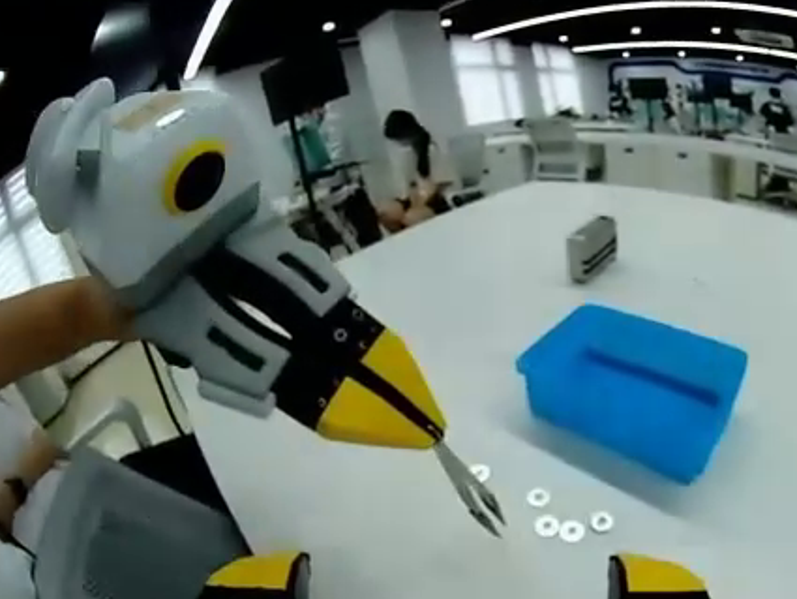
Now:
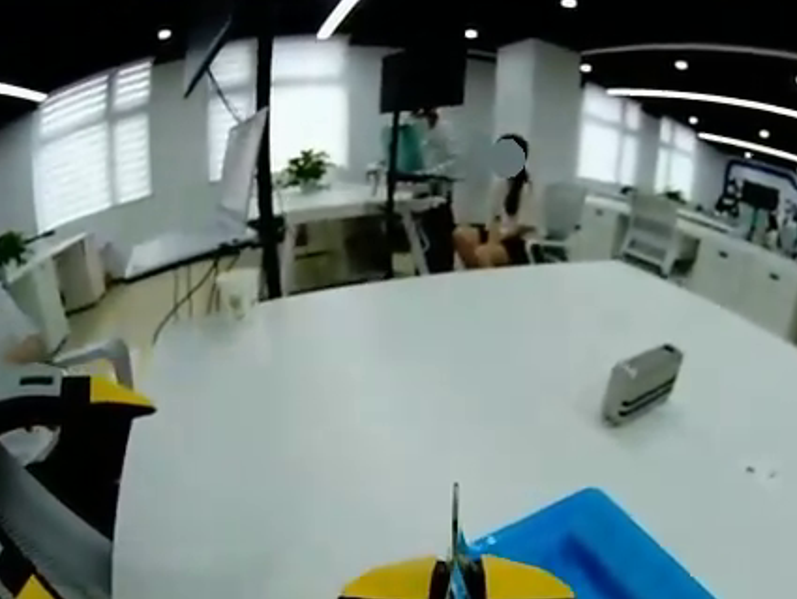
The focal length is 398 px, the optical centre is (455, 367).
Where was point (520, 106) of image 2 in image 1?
[395, 77]
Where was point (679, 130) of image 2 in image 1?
[552, 52]
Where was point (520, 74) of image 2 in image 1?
[386, 48]
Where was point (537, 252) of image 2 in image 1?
[458, 201]
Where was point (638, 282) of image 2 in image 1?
[559, 189]
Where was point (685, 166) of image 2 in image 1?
[568, 83]
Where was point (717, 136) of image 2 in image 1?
[591, 46]
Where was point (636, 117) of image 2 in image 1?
[507, 53]
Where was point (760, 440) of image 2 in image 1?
[702, 264]
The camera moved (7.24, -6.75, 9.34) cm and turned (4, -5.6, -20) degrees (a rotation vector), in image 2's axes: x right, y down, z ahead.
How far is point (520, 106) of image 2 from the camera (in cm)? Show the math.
In image 1: (395, 77)
Lens distortion: too large to triangulate
Depth by eye ≈ 345.2 cm
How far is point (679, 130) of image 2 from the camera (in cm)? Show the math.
In image 1: (552, 52)
Lens distortion: too large to triangulate
Depth by eye ≈ 486.8 cm
